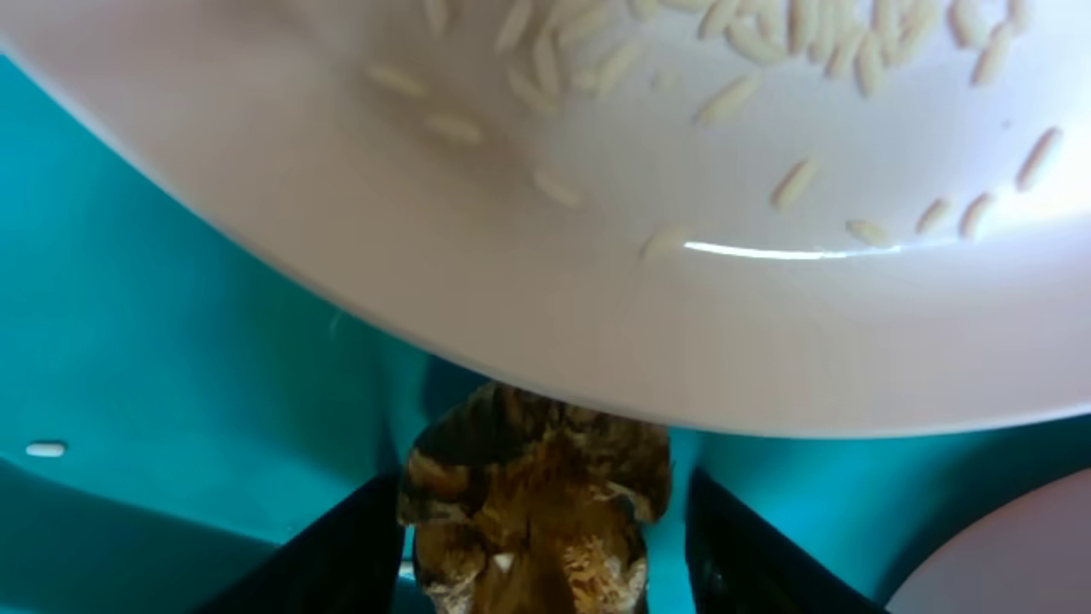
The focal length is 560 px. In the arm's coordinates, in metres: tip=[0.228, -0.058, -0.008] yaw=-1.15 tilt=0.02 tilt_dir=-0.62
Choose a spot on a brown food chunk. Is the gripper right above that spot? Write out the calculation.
Brown food chunk: pixel (537, 502)
Going straight down, the gripper lands at: (542, 497)
Error right in the picture ≈ -0.001 m
Error up in the picture ≈ 0.016 m
Picture right, in the arm's axes = (cos(yaw), sin(yaw)) = (cos(-1.15), sin(-1.15)) = (0.408, -0.913)
Picture up, in the arm's axes = (-sin(yaw), cos(yaw)) = (0.913, 0.408)
Move = error right × picture right + error up × picture up = -0.001 × (0.408, -0.913) + 0.016 × (0.913, 0.408) = (0.014, 0.007) m
Target = tip + move = (0.228, -0.058) + (0.014, 0.007) = (0.242, -0.051) m
Distance to move = √(0.014² + 0.007²) = 0.016 m
Lined up (within 0.02 m)? 0.016 < 0.02, so yes
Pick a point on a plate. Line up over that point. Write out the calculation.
Plate: pixel (684, 307)
Going straight down, the gripper lands at: (542, 497)
Error right in the picture ≈ 0.017 m
Error up in the picture ≈ 0.043 m
Picture right, in the arm's axes = (cos(yaw), sin(yaw)) = (cos(-1.15), sin(-1.15)) = (0.408, -0.913)
Picture up, in the arm's axes = (-sin(yaw), cos(yaw)) = (0.913, 0.408)
Move = error right × picture right + error up × picture up = 0.017 × (0.408, -0.913) + 0.043 × (0.913, 0.408) = (0.046, 0.002) m
Target = tip + move = (0.228, -0.058) + (0.046, 0.002) = (0.274, -0.056) m
Distance to move = √(0.046² + 0.002²) = 0.046 m
Lined up before the move (within 0.02 m)? 0.046 ≥ 0.02, so no
